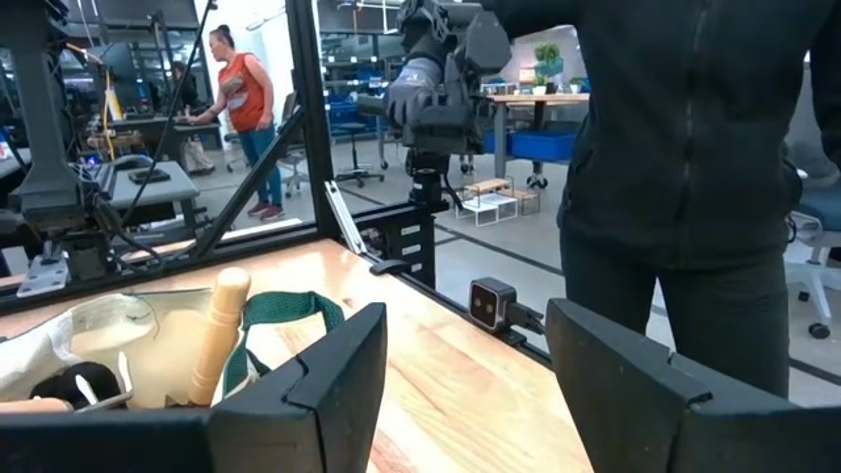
how far left-right is the wooden handle located at (231, 288) relative to the hand
Report lengths in centimetres.

11.0 centimeters left.

What's the z-distance of the wooden handle located at (231, 288) from the camera in centimetres?

22.0 centimeters.

